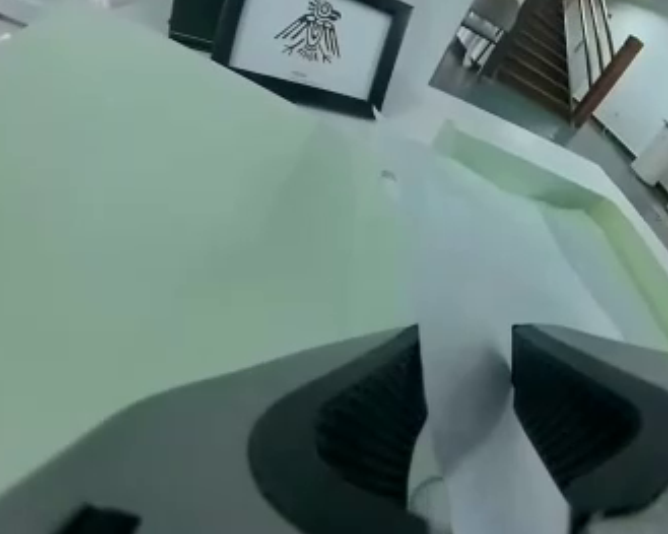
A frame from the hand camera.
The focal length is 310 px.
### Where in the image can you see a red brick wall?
I can't spot any red brick wall.

### The point at x=358, y=193 — depth? I need it in cm.
20.0 cm

### Give the pixel coordinates of any paper.
x=492, y=275

### From the camera, how far is the point at x=658, y=23? I need it in cm.
156.1 cm

